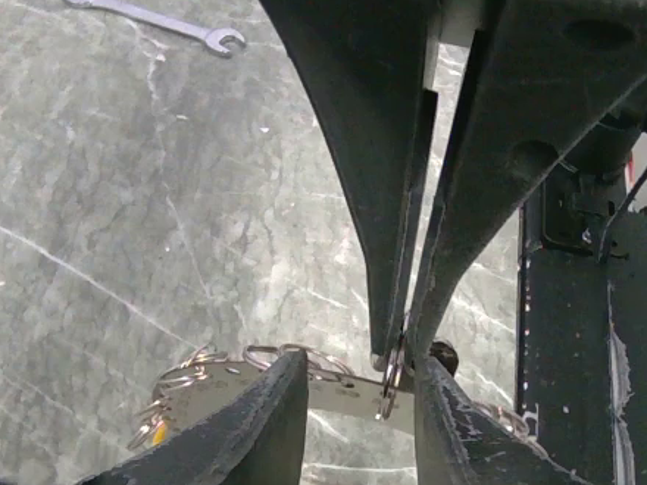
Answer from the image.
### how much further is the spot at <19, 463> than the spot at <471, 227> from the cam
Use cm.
25.1

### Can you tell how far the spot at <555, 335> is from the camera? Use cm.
42.6

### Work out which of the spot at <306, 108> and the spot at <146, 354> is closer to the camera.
spot at <146, 354>

